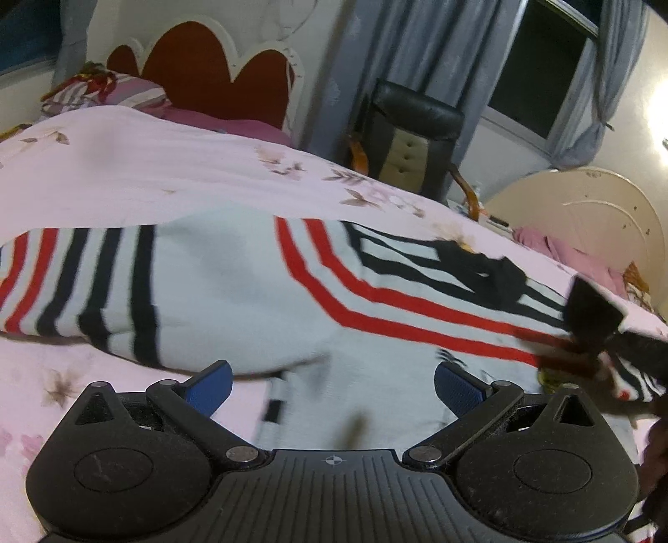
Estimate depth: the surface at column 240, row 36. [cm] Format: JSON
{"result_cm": 116.7}
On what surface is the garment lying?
It is lying on a bed covered with a pale pink floral sheet.
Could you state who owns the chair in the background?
The owner of the chair cannot be determined from the photo.
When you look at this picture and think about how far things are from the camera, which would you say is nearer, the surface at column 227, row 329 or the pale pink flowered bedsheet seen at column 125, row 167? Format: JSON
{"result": "surface at column 227, row 329"}
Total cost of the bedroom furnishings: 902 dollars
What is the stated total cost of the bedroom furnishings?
902 dollars
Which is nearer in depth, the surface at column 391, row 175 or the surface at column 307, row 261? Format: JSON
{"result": "surface at column 307, row 261"}
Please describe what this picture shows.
The picture shows a light-coloured long-sleeved garment with red and black stripes spread out on a bed, with a black gripper in the foreground and a chair, curtains and a window in the background.
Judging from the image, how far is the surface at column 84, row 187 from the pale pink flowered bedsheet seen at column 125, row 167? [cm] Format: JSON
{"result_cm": 7.0}
